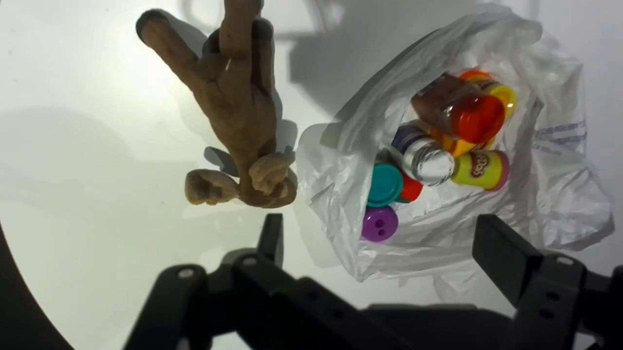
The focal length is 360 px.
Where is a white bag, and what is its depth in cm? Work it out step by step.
Pixel: (552, 204)
Endpoints: (299, 177), (584, 116)
Span in the image = √((584 − 299)² + (177 − 116)²) = 291 px
Physical span ≈ 29.4 cm
Distance from the camera = focal length × physical span / span in the image = 360 × 29.4 / 291 = 36.4 cm
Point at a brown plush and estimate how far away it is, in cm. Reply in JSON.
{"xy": [228, 79], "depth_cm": 28.7}
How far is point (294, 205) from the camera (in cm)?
44.2
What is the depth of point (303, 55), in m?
0.37
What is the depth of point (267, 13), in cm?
34.4
